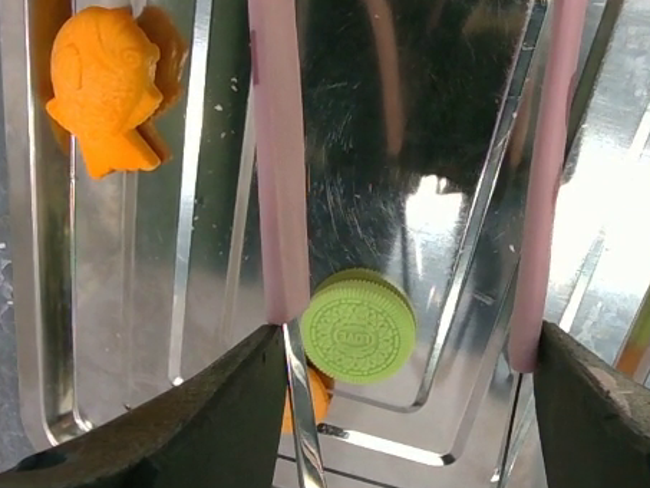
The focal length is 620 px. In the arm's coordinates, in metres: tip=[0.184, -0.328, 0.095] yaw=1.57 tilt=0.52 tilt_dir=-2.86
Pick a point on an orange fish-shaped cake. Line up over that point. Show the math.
Orange fish-shaped cake: at (105, 55)
Going straight down, the gripper lands at: (446, 224)
Offset right in the image ≈ -0.107 m
Offset up in the image ≈ 0.060 m
Image right, in the arm's axes = (cos(yaw), sin(yaw)) = (cos(1.57), sin(1.57)) = (0.001, 1.000)
Image up, in the arm's axes = (-sin(yaw), cos(yaw)) = (-1.000, 0.001)
Move = offset right * image right + offset up * image up = -0.107 * (0.001, 1.000) + 0.060 * (-1.000, 0.001) = (-0.060, -0.107) m
New position = tip + move = (0.184, -0.328) + (-0.060, -0.107) = (0.124, -0.435) m
Length of the move = sqrt((-0.060)^2 + (-0.107)^2) = 0.123 m
Lined up before the move (within 0.02 m)? 0.123 >= 0.02, so no
